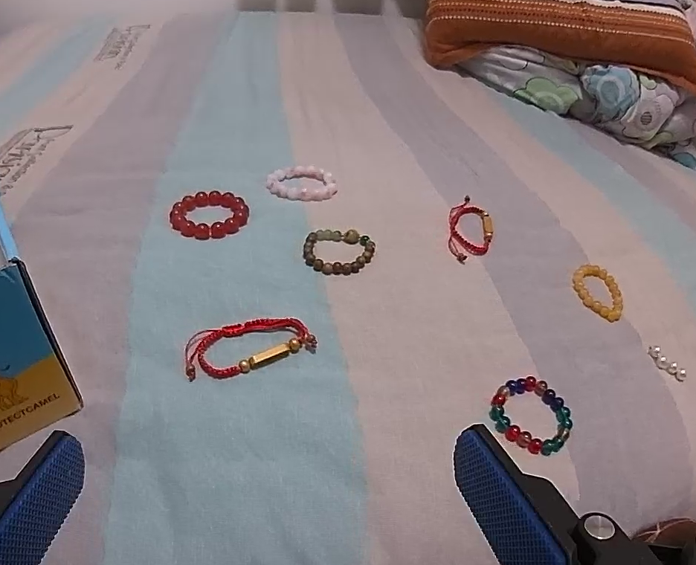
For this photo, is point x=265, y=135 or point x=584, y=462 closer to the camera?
point x=584, y=462
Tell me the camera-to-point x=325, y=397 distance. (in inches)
11.2
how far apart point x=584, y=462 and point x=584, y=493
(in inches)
0.9
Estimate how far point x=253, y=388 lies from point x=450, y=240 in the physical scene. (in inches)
9.4
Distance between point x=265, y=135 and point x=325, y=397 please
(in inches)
15.6
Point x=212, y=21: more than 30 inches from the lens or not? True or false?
True.
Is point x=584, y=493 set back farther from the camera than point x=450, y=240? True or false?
False.
